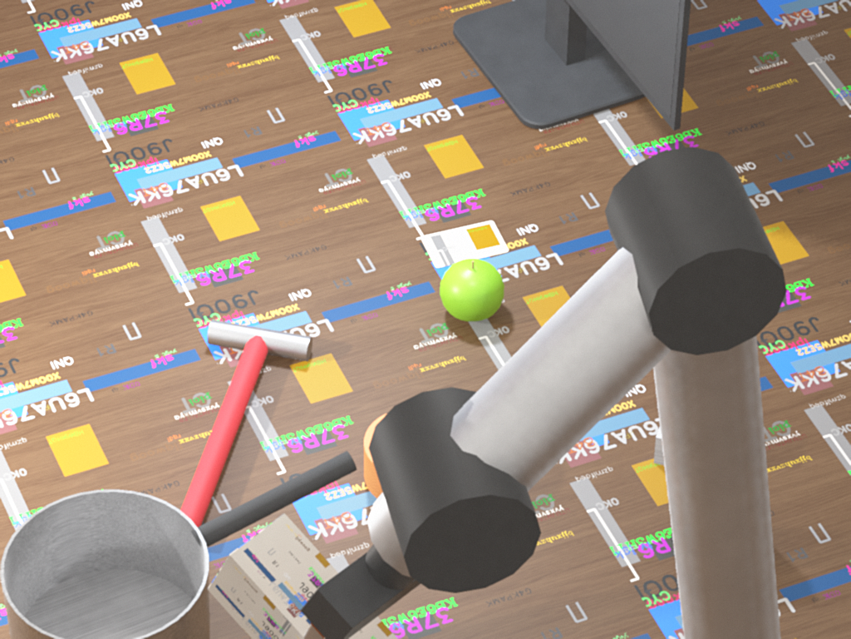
Determine whether the pot at [127, 562] is located at a distance greater than 20 ft from the camera.
A) Yes
B) No
B
Can you tell how far the spot at [555, 101] is from the camera?
A) 8.8 ft
B) 12.4 ft
B
How much is the distance from the hammer at [236, 399] to the pot at [127, 562]?
A) 0.5 ft
B) 1.2 ft
C) 1.9 ft
D) 0.8 ft
D
Report the point-to-point distance between the card at [464, 244] and the spot at [135, 397].
A) 1.4 ft
B) 0.6 ft
C) 0.9 ft
D) 0.4 ft
A
Tell me the distance from the camera to the hammer at [236, 399].
A) 5.8 ft
B) 11.2 ft
C) 21.7 ft
B
From this vantage point, how far off is the card at [464, 244]?
A) 11.9 ft
B) 19.7 ft
C) 4.4 ft
D) 7.2 ft
A
Which is farther from the spot the photo was taken from, the spot at [324, 468] or the spot at [486, 104]?
A) the spot at [486, 104]
B) the spot at [324, 468]
A
How far into the scene is the spot at [135, 397], counting from the camera?
A) 21.9 ft
B) 5.9 ft
C) 11.3 ft
D) 42.3 ft
C
